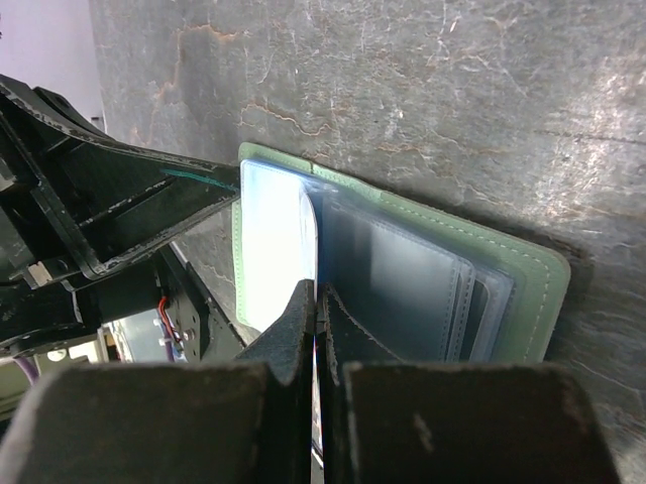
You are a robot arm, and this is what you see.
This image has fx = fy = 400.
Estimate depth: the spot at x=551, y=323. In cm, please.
about 9.5 cm

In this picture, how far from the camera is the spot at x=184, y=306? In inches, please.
about 13.1 in

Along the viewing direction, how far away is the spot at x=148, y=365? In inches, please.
about 1.4 in

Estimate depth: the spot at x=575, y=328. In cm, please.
about 9.4 cm

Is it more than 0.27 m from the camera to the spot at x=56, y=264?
no

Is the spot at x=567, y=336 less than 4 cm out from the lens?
no

